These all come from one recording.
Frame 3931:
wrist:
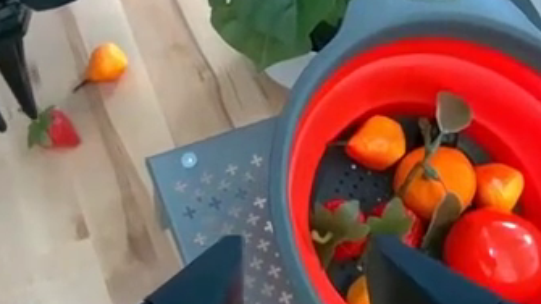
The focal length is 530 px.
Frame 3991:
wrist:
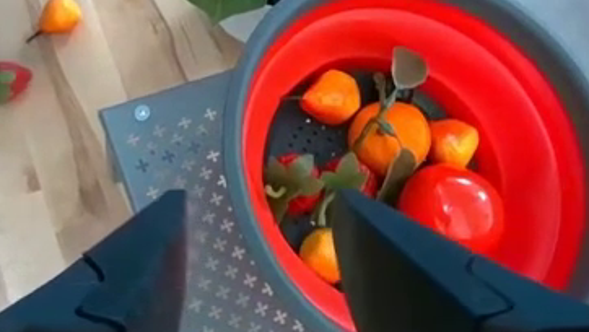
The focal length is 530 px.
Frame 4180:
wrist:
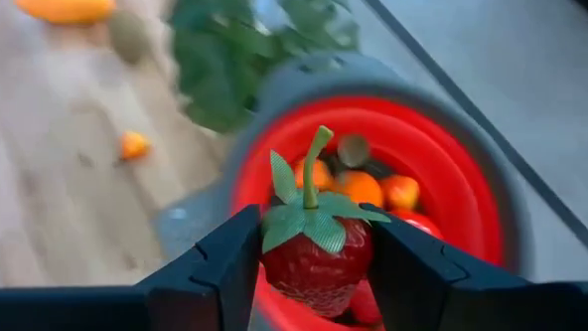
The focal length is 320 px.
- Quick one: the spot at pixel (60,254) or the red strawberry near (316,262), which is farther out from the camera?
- Probably the spot at pixel (60,254).
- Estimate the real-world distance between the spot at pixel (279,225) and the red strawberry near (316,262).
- ~1.6 centimetres
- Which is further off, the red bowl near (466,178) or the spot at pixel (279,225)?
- My answer is the red bowl near (466,178).
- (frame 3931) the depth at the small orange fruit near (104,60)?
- Approximately 44.5 centimetres.
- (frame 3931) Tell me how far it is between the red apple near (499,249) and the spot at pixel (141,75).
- ~33.0 centimetres
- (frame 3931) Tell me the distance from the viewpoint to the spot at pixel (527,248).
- The depth is 27.3 centimetres.
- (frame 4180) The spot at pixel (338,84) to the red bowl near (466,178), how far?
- About 11.8 centimetres.
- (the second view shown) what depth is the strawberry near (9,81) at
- That's 39.5 centimetres.
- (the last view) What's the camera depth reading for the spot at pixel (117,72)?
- The spot at pixel (117,72) sits about 45.6 centimetres away.
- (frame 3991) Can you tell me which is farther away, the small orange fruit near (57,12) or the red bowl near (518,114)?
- It's the small orange fruit.
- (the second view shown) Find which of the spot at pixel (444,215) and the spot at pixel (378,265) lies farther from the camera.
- I'd go with the spot at pixel (444,215).
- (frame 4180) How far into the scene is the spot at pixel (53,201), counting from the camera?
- I'd say 37.9 centimetres.
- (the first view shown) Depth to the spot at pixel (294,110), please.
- Depth: 23.8 centimetres.
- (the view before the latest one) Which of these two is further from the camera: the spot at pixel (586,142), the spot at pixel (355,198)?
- It would be the spot at pixel (586,142).
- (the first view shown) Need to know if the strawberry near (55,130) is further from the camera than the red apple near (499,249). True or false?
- true
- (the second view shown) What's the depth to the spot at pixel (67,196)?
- Maybe 40.0 centimetres.
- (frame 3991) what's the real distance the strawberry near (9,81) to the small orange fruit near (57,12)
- roughly 7.0 centimetres
